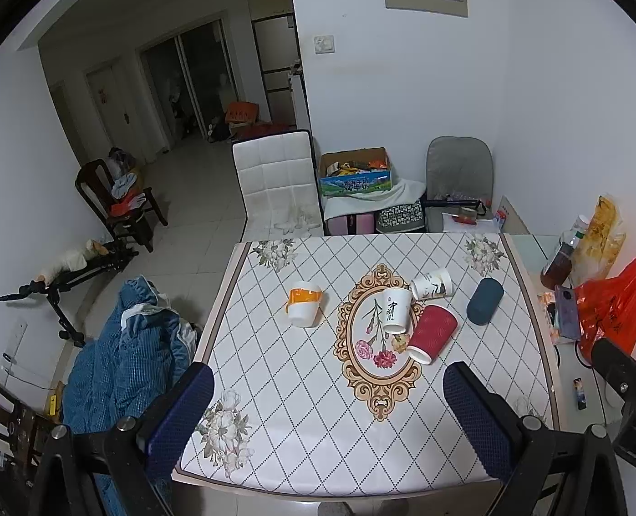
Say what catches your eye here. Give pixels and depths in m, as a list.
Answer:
- white table (307, 432): 0.486 m
- red ribbed cup (431, 333): 0.537 m

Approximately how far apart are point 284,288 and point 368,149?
1.031 m

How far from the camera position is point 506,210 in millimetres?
1227

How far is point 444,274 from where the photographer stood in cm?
64.3

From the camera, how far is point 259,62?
3243mm

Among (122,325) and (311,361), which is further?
(122,325)

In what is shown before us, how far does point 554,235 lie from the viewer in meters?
0.822

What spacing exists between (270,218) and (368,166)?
603 millimetres

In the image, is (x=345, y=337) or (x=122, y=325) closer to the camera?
(x=345, y=337)

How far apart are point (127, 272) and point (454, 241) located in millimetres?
2533

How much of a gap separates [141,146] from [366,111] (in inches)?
173.67

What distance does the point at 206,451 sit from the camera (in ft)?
1.524

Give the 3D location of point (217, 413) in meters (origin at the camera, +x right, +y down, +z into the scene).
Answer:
(-0.231, 0.345, 0.529)

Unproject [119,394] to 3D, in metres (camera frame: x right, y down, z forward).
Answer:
(-0.814, 0.528, 0.817)

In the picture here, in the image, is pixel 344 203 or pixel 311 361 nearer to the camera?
pixel 311 361

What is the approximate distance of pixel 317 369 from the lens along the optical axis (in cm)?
58.7

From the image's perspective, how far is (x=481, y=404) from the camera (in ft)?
0.249

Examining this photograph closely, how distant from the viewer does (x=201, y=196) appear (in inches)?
110.93
